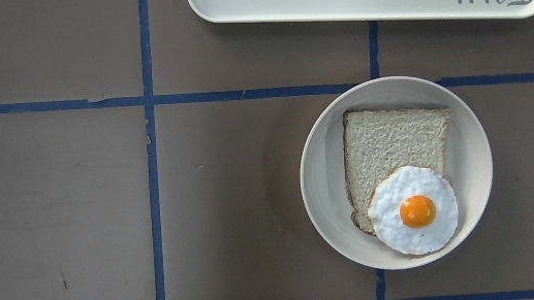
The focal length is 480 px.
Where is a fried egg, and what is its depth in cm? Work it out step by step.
Location: (413, 208)
Edges: (384, 180), (446, 242)
Size in the image = sqrt((446 - 384)^2 + (242 - 180)^2) = 88 px
True size ≈ 9.3 cm
Depth = focal length * true size / size in the image = 480 * 9.3 / 88 = 50.7 cm
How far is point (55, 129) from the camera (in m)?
0.51
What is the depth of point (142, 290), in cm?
52.4
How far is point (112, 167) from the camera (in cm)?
51.4
